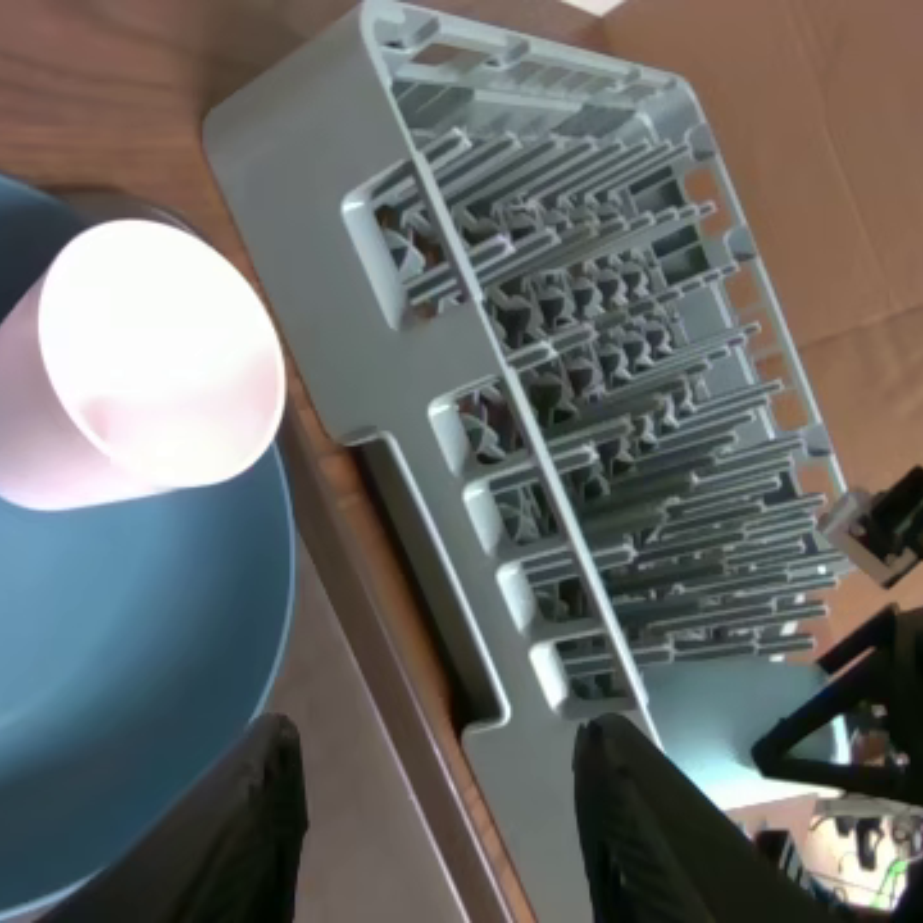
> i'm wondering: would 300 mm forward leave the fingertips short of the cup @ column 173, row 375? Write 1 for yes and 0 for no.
0
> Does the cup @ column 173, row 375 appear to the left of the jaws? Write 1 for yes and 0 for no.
1
